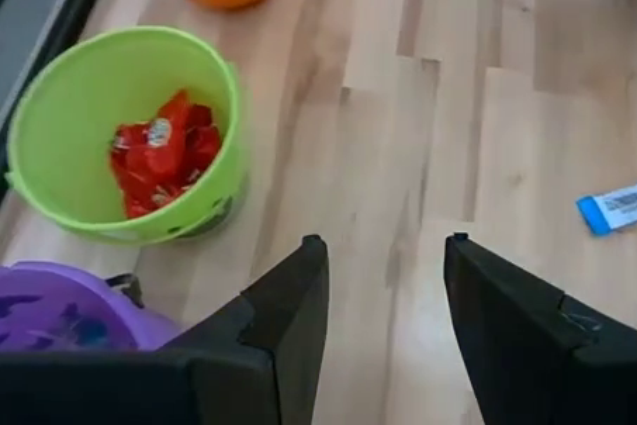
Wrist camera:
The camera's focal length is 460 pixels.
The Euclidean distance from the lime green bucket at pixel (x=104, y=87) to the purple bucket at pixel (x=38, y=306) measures 16.0 cm.
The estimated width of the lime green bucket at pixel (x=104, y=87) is 14.8 cm.
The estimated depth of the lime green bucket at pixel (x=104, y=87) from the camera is 34.3 cm.
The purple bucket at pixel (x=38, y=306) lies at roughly 28.7 cm from the camera.
